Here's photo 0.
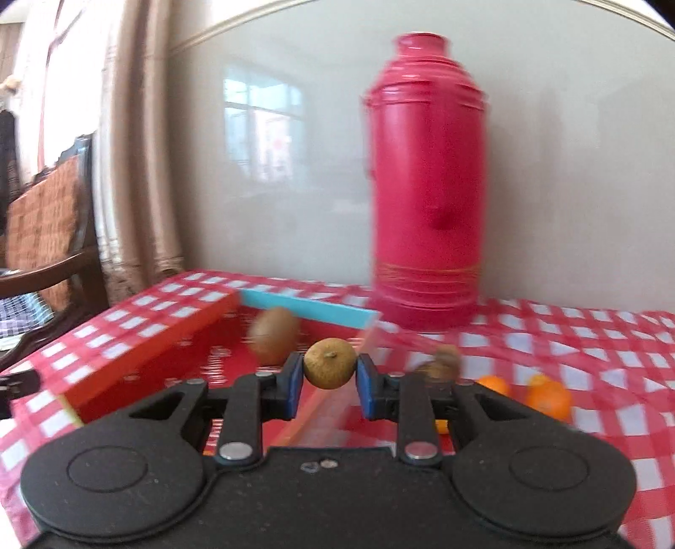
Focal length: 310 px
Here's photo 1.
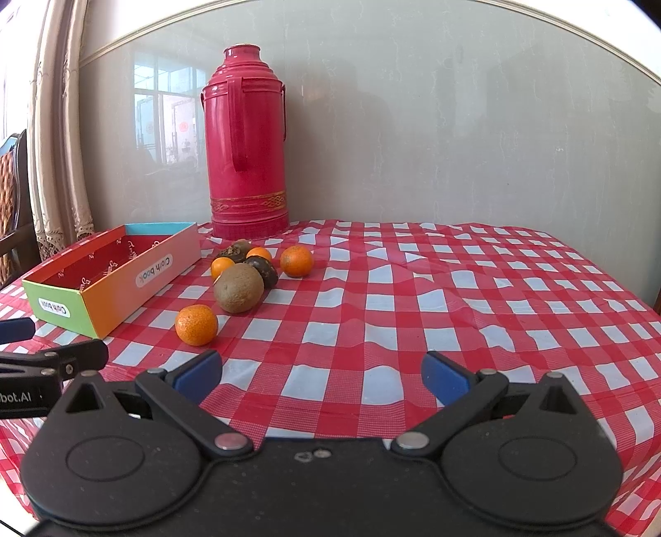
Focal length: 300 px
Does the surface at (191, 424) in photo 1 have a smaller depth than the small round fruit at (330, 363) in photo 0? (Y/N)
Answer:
Y
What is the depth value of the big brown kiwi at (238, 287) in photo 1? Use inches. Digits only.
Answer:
11.4
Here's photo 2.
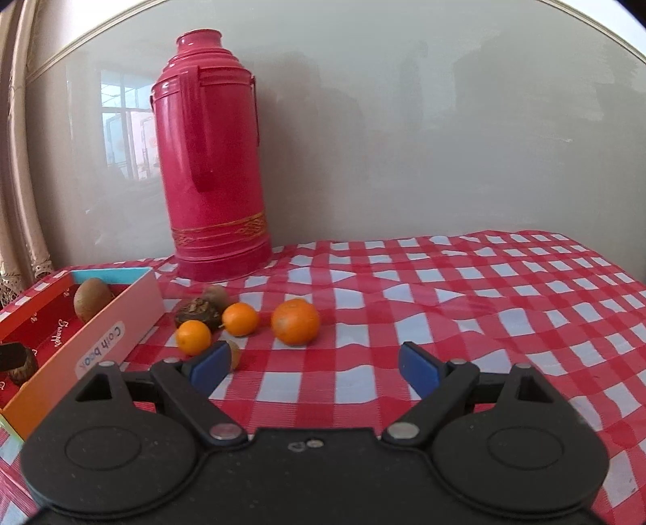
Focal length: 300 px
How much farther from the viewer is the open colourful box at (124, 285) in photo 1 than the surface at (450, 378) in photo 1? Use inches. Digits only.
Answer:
7.3
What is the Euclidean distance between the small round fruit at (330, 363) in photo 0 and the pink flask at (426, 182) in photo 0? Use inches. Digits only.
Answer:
9.6
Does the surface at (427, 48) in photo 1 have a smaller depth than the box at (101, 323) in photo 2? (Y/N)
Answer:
N
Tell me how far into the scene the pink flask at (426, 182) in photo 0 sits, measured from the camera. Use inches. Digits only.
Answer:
11.6
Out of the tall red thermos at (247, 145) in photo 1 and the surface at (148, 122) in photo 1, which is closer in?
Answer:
tall red thermos at (247, 145) in photo 1
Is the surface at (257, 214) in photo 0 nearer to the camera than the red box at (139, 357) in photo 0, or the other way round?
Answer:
red box at (139, 357) in photo 0
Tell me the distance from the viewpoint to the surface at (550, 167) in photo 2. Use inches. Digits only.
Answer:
17.0
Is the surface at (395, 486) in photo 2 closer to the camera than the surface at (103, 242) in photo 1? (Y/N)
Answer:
Y
